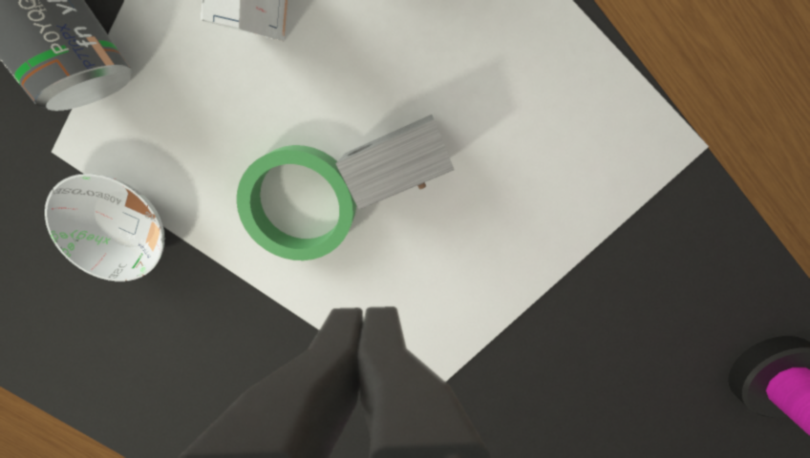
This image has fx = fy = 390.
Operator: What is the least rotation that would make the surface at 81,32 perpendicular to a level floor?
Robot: approx. 21 deg
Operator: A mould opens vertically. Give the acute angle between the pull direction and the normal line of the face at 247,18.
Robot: approx. 90 deg
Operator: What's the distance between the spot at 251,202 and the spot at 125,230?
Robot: approx. 0.136m
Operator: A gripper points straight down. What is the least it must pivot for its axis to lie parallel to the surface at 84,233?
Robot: approx. 46 deg
